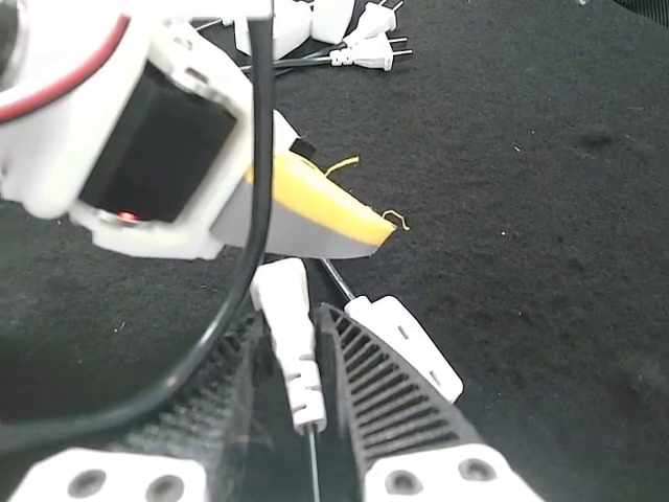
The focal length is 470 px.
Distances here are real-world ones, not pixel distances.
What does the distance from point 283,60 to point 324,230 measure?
0.212 metres

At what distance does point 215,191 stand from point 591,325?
19.5cm

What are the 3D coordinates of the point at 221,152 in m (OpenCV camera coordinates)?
(-0.022, -0.018, 0.095)

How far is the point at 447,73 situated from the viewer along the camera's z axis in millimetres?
312

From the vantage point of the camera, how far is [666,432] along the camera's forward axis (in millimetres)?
197

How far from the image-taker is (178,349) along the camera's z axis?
20.0cm

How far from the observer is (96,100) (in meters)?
0.077

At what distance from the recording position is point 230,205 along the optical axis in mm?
101

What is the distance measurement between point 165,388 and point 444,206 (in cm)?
19.0

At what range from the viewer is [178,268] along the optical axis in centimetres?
22.0

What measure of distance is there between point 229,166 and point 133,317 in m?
0.136

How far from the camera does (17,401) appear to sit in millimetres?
185

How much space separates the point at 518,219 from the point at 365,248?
14.8 cm

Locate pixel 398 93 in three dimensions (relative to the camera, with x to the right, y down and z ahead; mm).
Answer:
(44, -94, 298)

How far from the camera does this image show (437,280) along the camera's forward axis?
22.7 centimetres

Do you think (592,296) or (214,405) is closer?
(214,405)

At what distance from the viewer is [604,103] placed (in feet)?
1.008

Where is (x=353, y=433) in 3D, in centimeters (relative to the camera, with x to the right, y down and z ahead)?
(0.4, 3.4, 8.4)

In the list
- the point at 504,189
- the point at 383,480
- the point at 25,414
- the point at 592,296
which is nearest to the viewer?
the point at 383,480

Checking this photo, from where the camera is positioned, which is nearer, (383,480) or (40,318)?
(383,480)

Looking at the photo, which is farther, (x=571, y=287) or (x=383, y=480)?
(x=571, y=287)

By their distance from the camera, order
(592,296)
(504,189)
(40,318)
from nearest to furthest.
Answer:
(40,318), (592,296), (504,189)

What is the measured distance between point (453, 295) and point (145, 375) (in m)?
0.139
